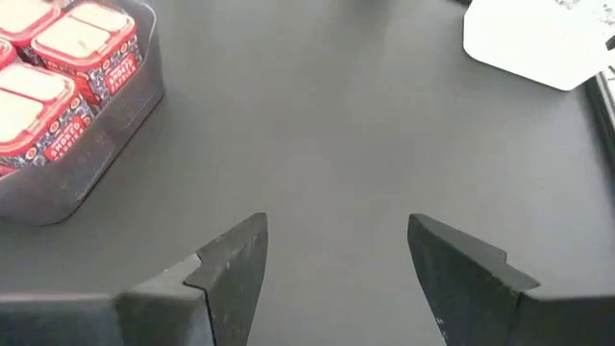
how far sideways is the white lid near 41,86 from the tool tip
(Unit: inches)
7.5 inches to the left.
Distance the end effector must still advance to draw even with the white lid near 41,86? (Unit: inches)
4.7 inches.
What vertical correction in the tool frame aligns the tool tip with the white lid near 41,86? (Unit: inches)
1.5 inches up.
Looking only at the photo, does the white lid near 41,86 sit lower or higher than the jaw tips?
Higher.
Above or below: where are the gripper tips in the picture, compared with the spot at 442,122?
Below.
